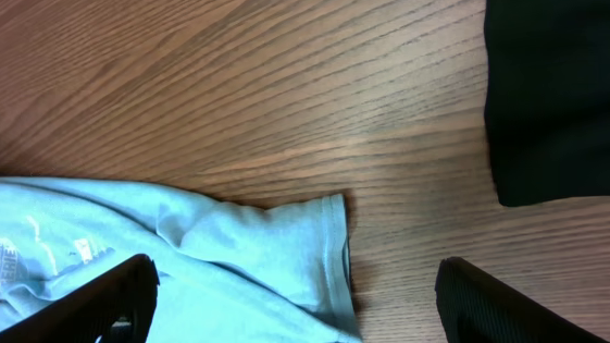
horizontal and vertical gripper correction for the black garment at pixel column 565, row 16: right by 6 in / up by 2 in
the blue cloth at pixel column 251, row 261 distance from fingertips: 7 in
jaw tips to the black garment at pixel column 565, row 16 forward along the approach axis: 5 in
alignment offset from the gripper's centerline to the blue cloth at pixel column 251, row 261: left by 1 in / down by 5 in
